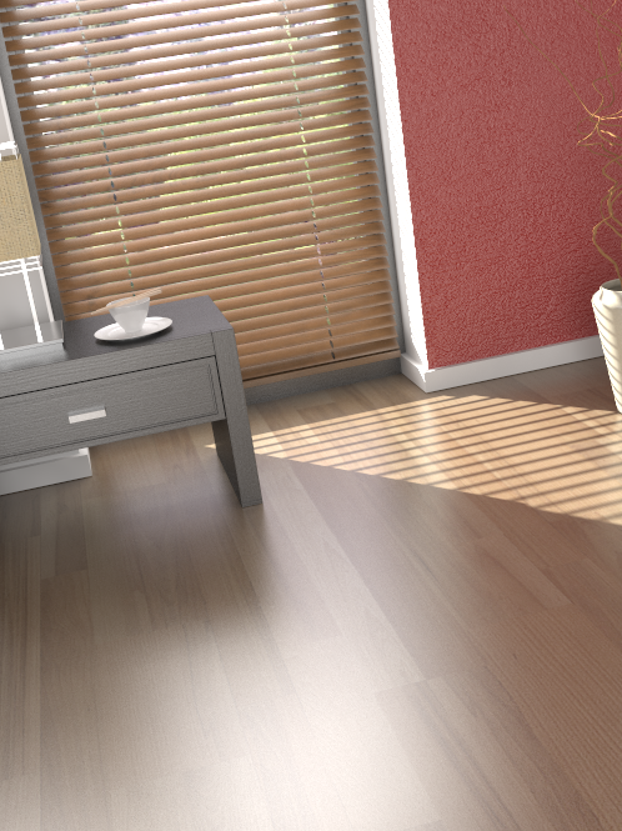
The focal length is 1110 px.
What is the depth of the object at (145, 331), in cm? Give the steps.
Edge pixels: (94, 337), (172, 321)
Actual size ≈ 18.3 cm
Apparent size = √((172 − 94)² + (337 − 321)²) = 80 px
Depth = focal length × actual size / apparent size = 1110 × 18.3 / 80 = 253.9 cm
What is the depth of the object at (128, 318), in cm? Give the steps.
Edge pixels: (107, 306), (149, 306)
Actual size ≈ 9.5 cm
Apparent size = 149 − 107 = 42 px
Depth = focal length × actual size / apparent size = 1110 × 9.5 / 42 = 251.1 cm
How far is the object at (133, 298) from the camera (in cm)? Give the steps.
Edge pixels: (106, 307), (161, 291)
Actual size ≈ 13.1 cm
Apparent size = √((161 − 106)² + (307 − 291)²) = 57 px
Depth = focal length × actual size / apparent size = 1110 × 13.1 / 57 = 255.1 cm
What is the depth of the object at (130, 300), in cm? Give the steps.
Edge pixels: (106, 308), (162, 291)
Actual size ≈ 13.1 cm
Apparent size = √((162 − 106)² + (308 − 291)²) = 59 px
Depth = focal length × actual size / apparent size = 1110 × 13.1 / 59 = 246.5 cm
